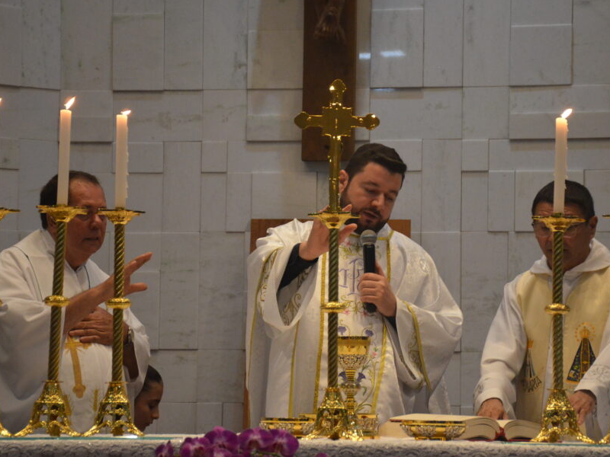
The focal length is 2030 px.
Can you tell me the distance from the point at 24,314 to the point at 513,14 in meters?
6.46

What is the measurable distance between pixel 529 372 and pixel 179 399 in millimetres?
4432

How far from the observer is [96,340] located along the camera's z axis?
9.21 m

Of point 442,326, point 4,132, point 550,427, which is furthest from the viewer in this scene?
point 4,132

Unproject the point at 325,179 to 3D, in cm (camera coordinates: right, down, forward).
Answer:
(14, -33, 1371)

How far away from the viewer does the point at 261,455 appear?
16.1ft

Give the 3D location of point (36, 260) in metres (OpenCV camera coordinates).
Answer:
(-1.23, 0.15, 9.34)

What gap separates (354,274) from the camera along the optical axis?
10323 mm

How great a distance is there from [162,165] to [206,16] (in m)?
1.10

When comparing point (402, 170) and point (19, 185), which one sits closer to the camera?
point (402, 170)

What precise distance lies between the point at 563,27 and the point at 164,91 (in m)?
2.76

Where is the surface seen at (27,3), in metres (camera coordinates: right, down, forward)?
(-1.88, -1.53, 13.84)

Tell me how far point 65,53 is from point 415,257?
4332mm

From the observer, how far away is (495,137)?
1367cm

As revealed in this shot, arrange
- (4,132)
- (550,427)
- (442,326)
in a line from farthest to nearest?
(4,132) → (442,326) → (550,427)

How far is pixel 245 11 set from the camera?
14068 millimetres

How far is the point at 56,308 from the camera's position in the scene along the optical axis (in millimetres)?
6588

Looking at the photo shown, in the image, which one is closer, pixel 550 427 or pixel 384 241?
pixel 550 427

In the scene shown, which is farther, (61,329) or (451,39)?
(451,39)

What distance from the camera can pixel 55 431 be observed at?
21.1ft

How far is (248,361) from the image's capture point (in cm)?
1005

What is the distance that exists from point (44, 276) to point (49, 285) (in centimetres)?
6

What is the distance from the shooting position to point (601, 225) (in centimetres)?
1317
